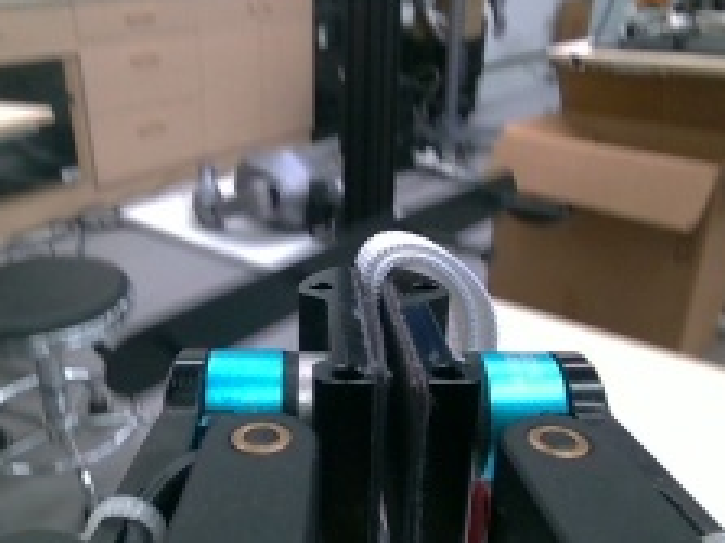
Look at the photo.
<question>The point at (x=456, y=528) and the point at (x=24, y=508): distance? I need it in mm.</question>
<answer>About 1405 millimeters apart.</answer>
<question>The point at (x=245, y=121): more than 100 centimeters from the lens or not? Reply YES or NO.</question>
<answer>YES.</answer>
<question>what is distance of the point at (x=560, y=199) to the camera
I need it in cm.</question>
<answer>Roughly 171.8 centimeters from the viewpoint.</answer>
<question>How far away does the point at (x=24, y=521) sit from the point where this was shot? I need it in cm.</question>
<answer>Somewhere near 123.3 centimeters.</answer>
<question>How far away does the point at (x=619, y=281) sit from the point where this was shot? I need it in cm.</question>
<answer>It's roughly 172.5 centimeters from the lens.</answer>
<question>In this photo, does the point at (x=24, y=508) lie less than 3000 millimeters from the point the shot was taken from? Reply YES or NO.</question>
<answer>YES.</answer>
